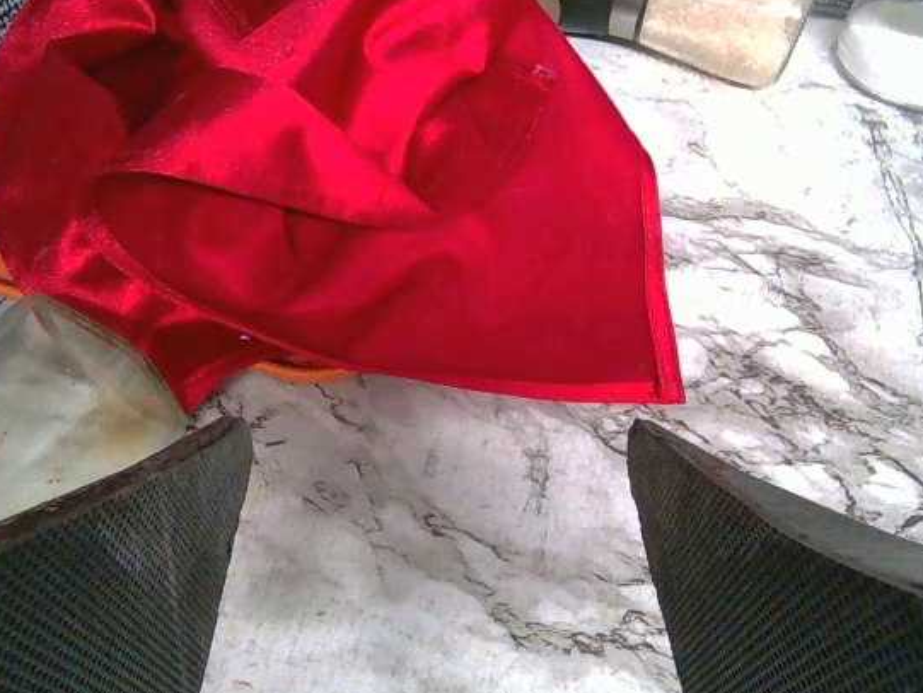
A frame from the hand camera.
[request] With columns numbered from the left edge, is the column shift that would bring the spice jar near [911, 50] to the centre positive or negative?
[reply] Negative.
[request] If you stood beside the camera facing the same way as the lens, which side is the spice jar on, left or right?
[reply] Right.
